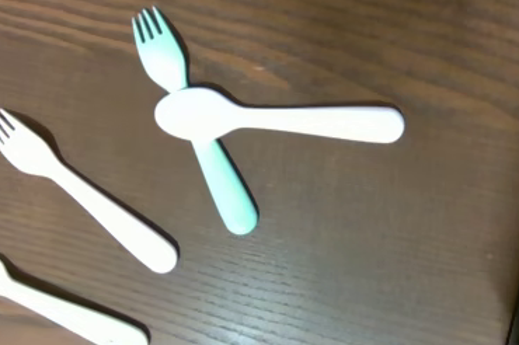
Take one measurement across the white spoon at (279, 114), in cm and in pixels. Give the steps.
Actual size ≈ 15.9 cm
Edge pixels: (154, 113), (401, 115)
Size in pixels = sqrt((401 - 154)^2 + (115 - 113)^2) = 247 px
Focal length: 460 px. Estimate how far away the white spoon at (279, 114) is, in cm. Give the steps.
Distance = focal length * actual size / size in pixels = 460 * 15.9 / 247 = 29.6 cm
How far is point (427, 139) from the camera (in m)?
0.294
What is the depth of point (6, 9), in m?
0.302
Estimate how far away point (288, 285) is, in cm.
30.6
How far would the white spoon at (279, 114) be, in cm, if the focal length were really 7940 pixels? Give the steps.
Distance = focal length * actual size / size in pixels = 7940 * 15.9 / 247 = 511.1 cm
